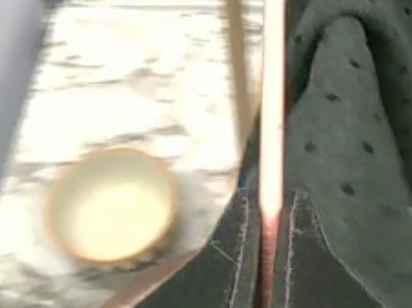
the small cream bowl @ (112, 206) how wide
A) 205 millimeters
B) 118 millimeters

B)

